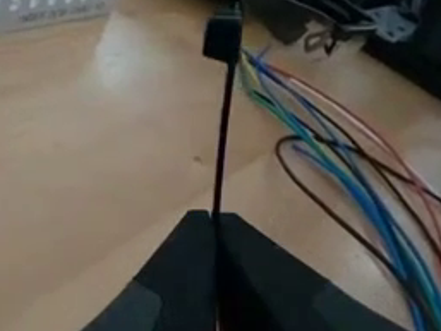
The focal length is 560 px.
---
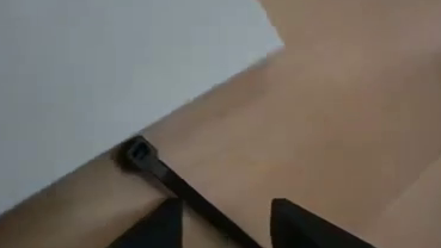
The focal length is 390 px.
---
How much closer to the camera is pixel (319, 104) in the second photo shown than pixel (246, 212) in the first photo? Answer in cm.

10

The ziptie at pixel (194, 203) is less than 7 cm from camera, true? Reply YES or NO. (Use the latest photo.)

NO

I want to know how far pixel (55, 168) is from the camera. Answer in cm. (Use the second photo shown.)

9

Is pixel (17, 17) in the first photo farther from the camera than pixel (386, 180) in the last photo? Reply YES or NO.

YES

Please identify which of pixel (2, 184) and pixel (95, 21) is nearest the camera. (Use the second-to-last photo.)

pixel (2, 184)

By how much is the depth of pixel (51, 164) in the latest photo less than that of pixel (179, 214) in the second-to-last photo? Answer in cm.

13

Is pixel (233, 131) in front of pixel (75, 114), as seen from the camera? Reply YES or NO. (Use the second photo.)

NO

